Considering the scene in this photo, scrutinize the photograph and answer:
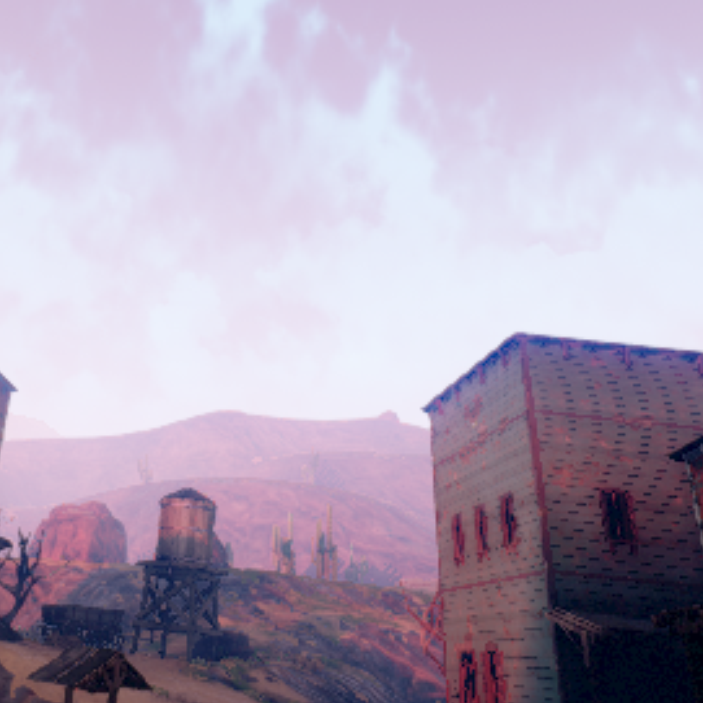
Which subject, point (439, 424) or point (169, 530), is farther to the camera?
point (169, 530)

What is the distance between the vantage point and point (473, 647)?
28.1 metres

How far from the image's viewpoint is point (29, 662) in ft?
84.6

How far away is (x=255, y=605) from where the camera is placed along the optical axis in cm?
5156

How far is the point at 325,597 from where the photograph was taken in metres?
56.4

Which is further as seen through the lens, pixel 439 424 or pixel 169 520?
pixel 169 520

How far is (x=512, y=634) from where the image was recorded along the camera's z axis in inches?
1004

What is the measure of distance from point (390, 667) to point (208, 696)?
1879 centimetres

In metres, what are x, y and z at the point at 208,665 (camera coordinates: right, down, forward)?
(-6.16, 12.11, 35.81)

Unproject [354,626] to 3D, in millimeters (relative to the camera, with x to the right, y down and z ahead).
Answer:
(-629, 14720, 51522)

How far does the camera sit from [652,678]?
77.0ft

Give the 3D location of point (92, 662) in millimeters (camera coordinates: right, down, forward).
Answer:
(-4884, 5516, 15882)

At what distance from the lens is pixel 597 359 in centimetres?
2589

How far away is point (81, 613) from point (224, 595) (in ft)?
55.2

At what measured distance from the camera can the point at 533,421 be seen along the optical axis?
2475 cm

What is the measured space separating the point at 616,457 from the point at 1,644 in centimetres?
1986

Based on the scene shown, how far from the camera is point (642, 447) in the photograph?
25.4 m

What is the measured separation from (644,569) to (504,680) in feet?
16.3

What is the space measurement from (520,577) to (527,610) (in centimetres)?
84

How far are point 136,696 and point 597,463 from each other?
50.4 ft
